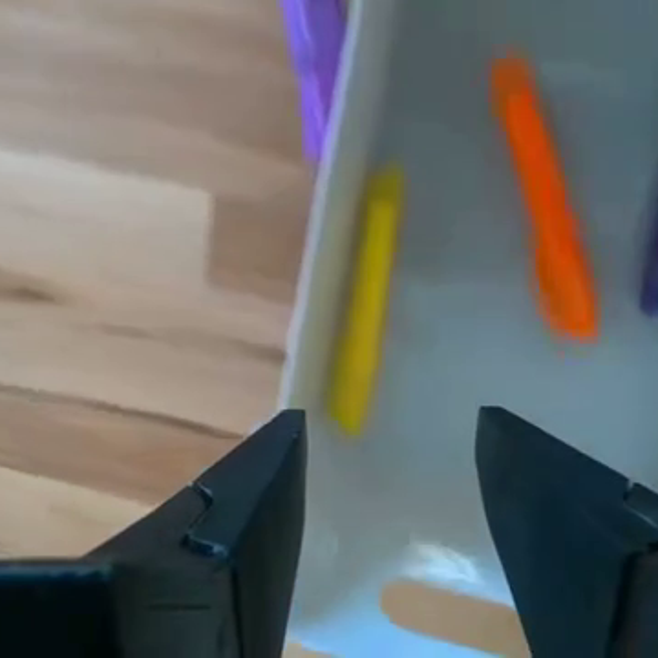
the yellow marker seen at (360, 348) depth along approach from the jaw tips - 94mm
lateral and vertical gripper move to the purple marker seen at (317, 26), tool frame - left 18mm, up 78mm
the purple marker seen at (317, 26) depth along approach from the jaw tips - 95mm
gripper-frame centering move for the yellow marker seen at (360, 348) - left 4mm, down 21mm
